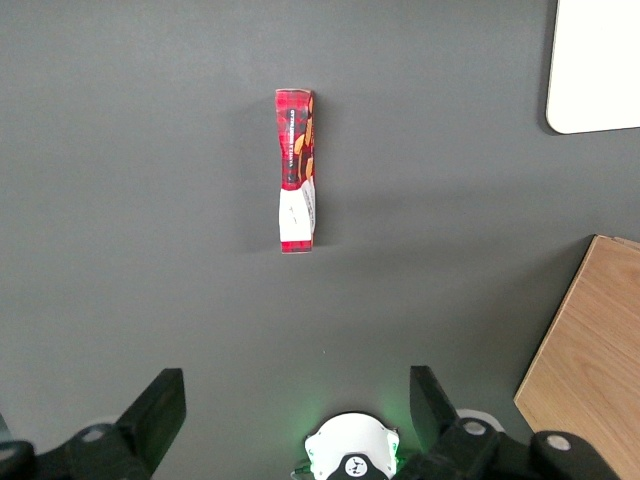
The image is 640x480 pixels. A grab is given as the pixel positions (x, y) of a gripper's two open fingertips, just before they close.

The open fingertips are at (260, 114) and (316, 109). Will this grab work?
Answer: No

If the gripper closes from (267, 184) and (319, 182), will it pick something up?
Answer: Yes

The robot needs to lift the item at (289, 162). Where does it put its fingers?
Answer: [[274, 173], [311, 173]]

